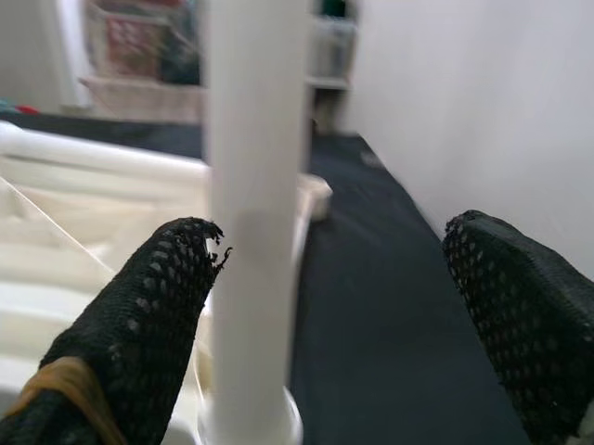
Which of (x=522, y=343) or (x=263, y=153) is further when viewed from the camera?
(x=263, y=153)

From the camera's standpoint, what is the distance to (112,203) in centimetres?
38.0

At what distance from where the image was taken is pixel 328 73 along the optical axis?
897 mm

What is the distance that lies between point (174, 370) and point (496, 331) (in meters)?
0.064

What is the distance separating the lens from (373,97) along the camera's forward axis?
0.799m

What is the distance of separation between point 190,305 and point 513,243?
0.069 metres

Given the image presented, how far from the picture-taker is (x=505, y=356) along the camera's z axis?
2.85 inches

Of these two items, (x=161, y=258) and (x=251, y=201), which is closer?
(x=161, y=258)

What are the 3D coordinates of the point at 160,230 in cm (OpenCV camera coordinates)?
(-3.1, 0.1, 8.4)

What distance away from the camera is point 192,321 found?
0.082 metres

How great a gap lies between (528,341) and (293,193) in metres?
0.075

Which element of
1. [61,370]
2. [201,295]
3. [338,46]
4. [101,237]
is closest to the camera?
[61,370]

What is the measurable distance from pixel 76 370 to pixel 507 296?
7.6 centimetres

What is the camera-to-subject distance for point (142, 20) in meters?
1.075

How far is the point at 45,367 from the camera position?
54 millimetres

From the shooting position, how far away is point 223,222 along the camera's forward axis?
0.116 meters

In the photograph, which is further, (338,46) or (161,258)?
(338,46)

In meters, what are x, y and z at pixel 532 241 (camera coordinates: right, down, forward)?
(0.050, 0.003, 0.079)

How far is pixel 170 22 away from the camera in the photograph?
108.2 cm

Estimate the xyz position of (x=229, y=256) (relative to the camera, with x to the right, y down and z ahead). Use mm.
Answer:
(-22, 10, 119)

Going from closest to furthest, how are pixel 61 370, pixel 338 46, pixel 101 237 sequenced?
1. pixel 61 370
2. pixel 101 237
3. pixel 338 46

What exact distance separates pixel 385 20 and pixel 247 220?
80.7cm
